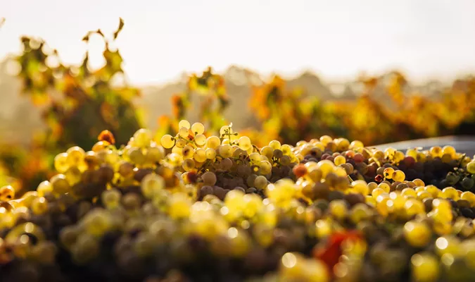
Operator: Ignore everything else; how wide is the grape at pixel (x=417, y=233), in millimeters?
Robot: About 14 millimeters across.
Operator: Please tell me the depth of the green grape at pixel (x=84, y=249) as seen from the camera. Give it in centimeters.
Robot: That's 30.3 centimeters.
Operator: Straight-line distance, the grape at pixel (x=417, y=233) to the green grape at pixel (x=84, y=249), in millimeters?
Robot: I get 156 millimeters.
